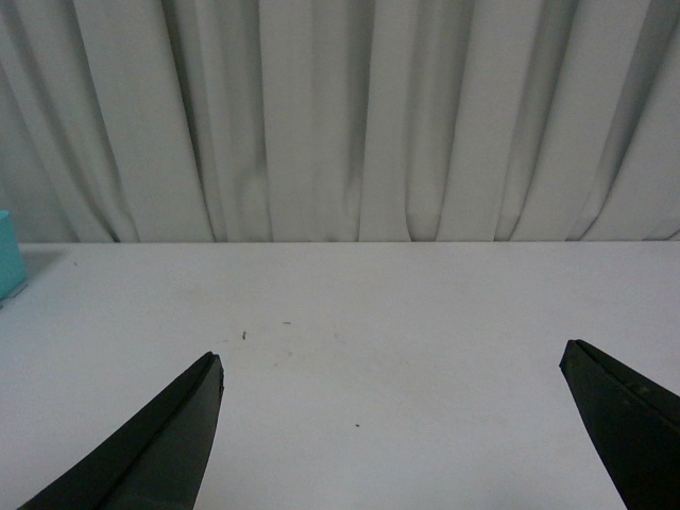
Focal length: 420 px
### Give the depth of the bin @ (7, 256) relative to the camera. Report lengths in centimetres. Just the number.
55.1

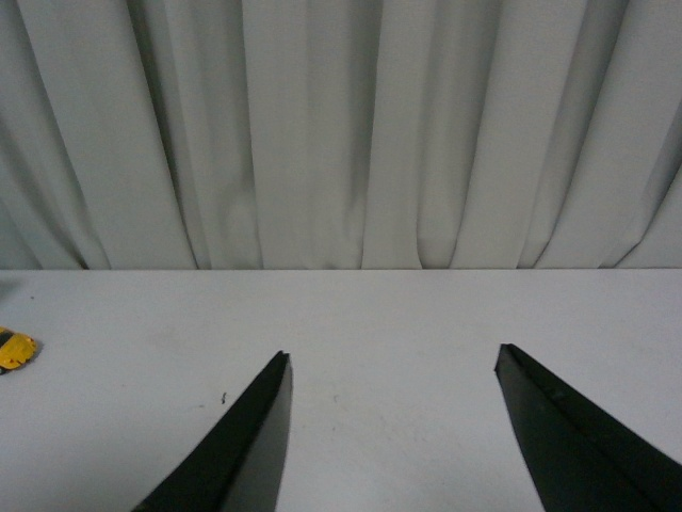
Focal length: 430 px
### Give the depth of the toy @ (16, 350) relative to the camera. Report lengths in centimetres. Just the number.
43.9

